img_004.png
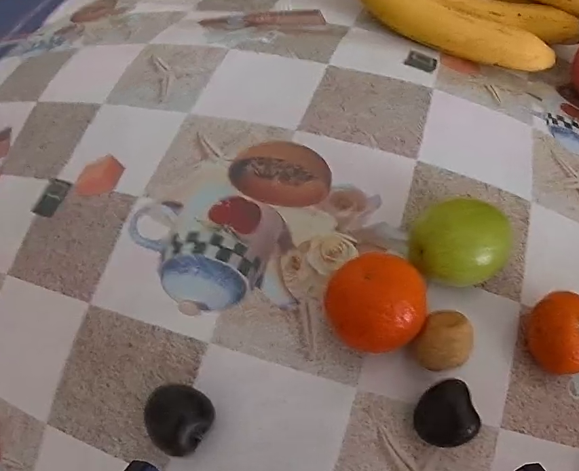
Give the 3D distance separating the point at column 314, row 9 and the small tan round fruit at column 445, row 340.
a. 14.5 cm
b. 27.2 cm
b
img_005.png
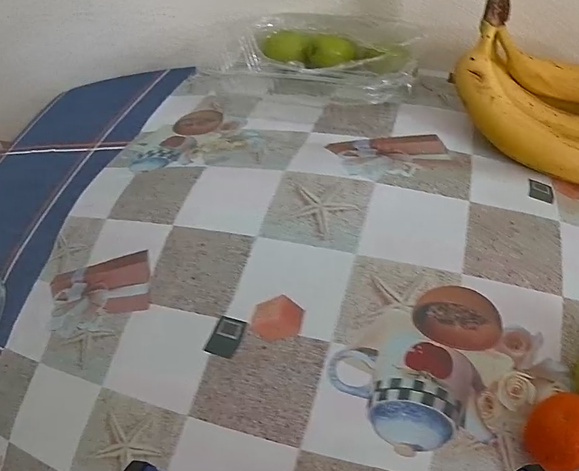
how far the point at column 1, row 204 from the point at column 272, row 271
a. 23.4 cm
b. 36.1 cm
b
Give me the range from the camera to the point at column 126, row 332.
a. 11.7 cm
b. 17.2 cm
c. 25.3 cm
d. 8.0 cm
c
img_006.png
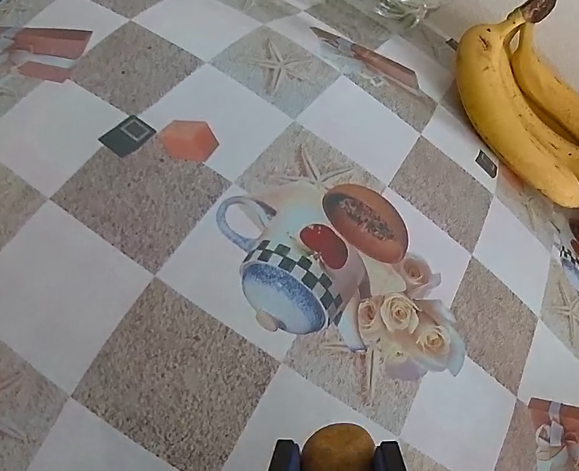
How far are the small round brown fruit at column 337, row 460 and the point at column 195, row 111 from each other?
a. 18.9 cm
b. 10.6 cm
a
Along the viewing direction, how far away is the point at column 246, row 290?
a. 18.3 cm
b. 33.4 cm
a
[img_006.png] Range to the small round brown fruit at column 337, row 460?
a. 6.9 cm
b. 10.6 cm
b
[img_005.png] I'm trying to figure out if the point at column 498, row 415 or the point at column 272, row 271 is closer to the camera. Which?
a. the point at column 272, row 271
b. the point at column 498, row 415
b
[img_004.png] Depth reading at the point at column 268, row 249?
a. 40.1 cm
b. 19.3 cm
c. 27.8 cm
b
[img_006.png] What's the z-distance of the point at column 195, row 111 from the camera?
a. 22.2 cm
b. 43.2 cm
a
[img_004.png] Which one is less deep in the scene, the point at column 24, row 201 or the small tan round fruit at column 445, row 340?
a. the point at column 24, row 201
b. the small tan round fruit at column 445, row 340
b
